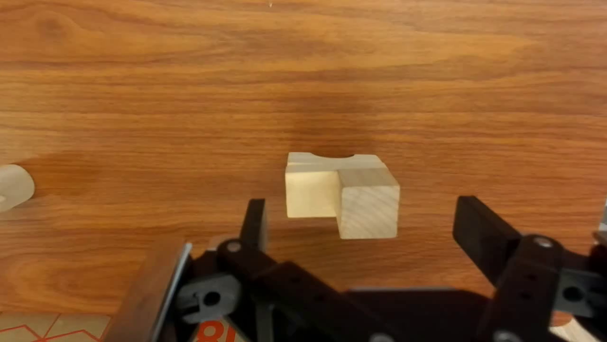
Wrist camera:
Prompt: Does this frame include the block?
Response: Yes

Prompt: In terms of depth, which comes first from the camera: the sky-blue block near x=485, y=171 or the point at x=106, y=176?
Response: Not found

